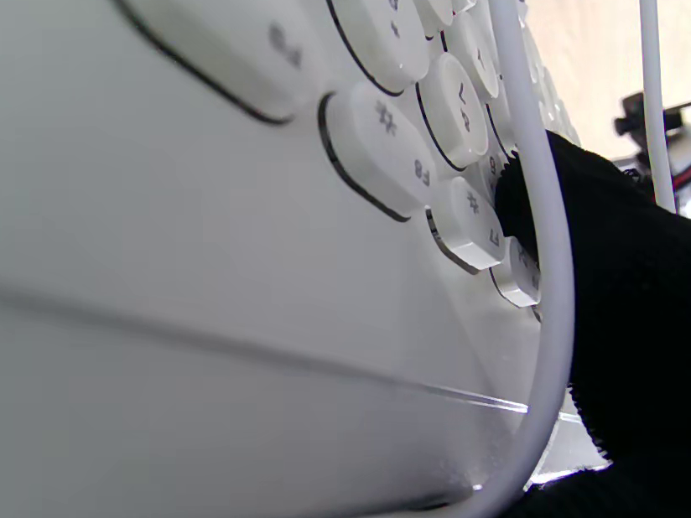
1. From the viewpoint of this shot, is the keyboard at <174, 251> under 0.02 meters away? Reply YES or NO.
NO
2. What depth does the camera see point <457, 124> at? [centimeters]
9.1
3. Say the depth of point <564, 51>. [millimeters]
534
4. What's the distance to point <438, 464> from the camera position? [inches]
2.8
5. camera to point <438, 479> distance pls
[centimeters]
7.1
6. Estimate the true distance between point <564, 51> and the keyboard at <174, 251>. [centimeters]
61.4
